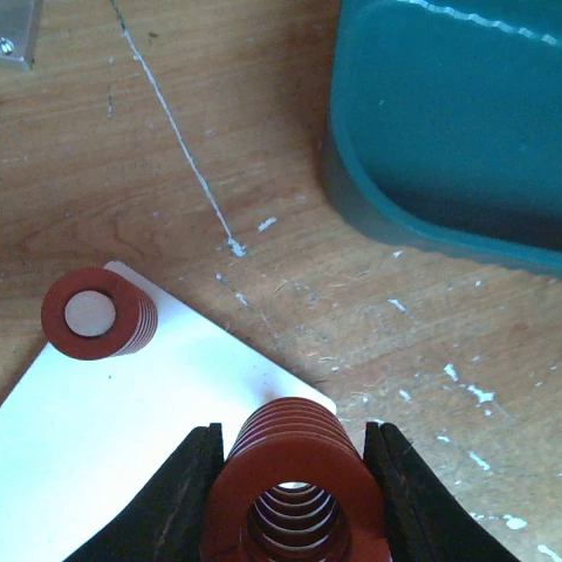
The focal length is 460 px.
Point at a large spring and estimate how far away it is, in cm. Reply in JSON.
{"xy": [290, 474], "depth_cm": 8.3}
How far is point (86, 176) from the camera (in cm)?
21.2
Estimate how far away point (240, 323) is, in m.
0.22
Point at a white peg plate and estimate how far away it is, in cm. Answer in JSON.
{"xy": [62, 457], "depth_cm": 18.4}
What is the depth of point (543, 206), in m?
0.25
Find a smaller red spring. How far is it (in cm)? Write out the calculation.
Position in the image: (97, 314)
Endpoints: (99, 268), (99, 358)
Apparent size = 358 - 268 = 90 px
Real size ≈ 2.8 cm
Depth = focal length × real size / apparent size = 460 × 2.8 / 90 = 14.3 cm
